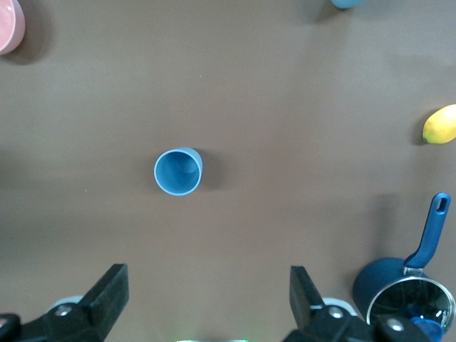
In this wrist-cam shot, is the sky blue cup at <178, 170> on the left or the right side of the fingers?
Left

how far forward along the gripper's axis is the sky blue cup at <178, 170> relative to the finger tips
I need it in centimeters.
39.7 cm

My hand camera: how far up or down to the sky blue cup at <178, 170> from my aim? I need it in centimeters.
1.7 cm up

